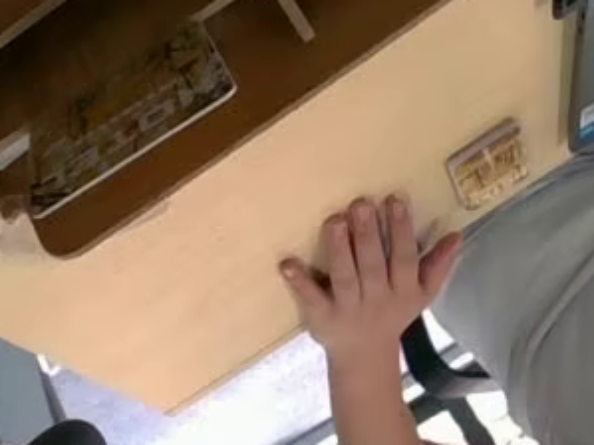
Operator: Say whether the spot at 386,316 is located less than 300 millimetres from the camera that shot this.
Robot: No.
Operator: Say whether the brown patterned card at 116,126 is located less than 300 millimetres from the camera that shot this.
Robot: Yes.
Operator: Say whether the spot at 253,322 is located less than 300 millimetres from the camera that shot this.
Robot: No.
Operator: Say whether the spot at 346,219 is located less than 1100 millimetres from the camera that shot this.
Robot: Yes.
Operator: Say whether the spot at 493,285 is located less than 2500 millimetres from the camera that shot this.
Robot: Yes.
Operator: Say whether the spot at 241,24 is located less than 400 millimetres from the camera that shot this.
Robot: Yes.
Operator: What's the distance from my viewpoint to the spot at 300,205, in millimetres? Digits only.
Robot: 582
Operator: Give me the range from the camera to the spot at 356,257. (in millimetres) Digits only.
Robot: 644
